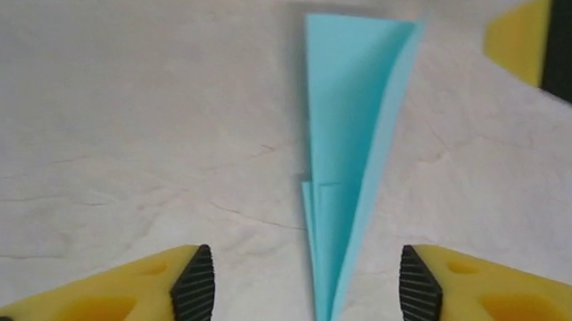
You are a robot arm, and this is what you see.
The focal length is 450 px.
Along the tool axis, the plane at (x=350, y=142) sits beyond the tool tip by 6.6in.
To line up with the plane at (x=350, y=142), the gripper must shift right.
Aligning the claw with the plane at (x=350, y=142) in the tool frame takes 1.1in to the right and 2.8in down.
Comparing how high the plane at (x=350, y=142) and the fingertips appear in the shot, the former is higher.
